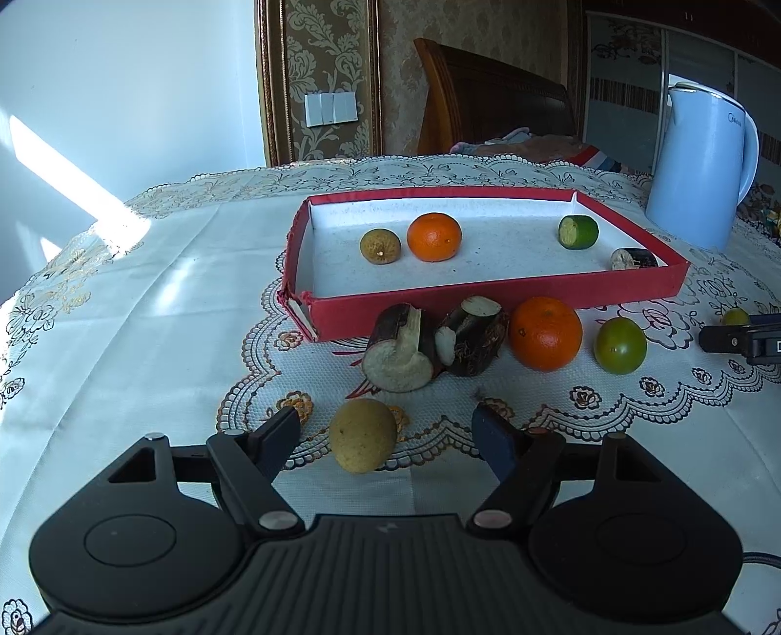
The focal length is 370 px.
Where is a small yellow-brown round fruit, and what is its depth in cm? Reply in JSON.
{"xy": [361, 431], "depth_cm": 13.8}
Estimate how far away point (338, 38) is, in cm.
76.4
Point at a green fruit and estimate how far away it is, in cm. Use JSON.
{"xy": [619, 345], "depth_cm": 17.3}
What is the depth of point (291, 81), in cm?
73.8
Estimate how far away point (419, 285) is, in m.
0.264
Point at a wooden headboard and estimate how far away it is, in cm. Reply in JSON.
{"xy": [481, 97], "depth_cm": 123.6}
